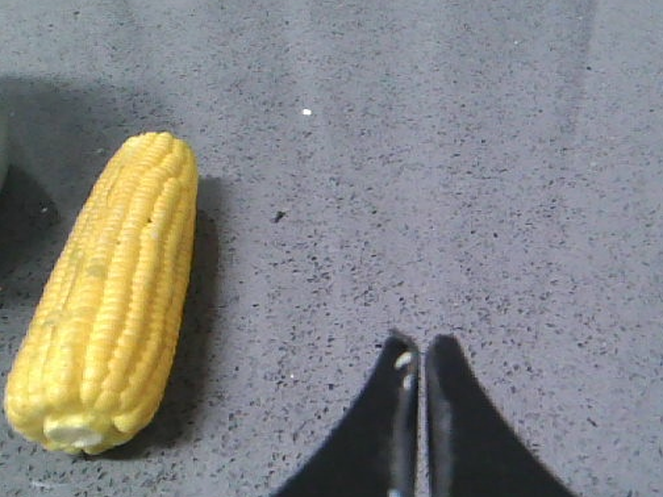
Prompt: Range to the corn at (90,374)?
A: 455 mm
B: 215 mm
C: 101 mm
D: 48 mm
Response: B

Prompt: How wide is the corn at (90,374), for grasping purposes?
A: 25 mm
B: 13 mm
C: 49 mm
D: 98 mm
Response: C

